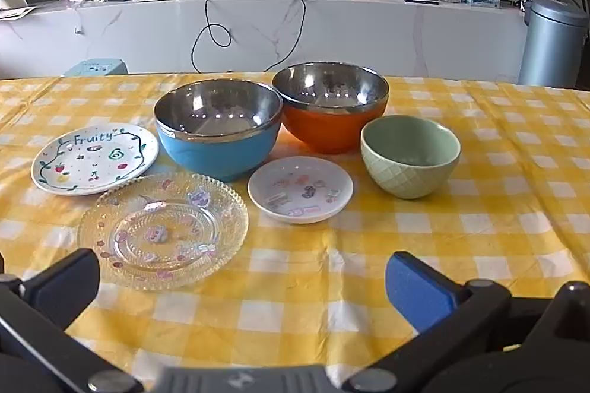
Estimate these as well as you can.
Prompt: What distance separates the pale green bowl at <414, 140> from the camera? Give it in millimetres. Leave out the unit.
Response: 408

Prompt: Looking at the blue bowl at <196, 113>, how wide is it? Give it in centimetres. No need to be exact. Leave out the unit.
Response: 11

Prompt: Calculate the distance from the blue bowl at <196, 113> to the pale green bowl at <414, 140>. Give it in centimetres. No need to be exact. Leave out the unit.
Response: 22

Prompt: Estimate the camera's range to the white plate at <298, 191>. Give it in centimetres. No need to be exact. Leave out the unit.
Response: 40

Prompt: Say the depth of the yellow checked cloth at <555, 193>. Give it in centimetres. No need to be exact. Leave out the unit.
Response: 37

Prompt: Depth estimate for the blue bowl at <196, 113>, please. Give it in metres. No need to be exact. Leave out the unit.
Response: 0.44

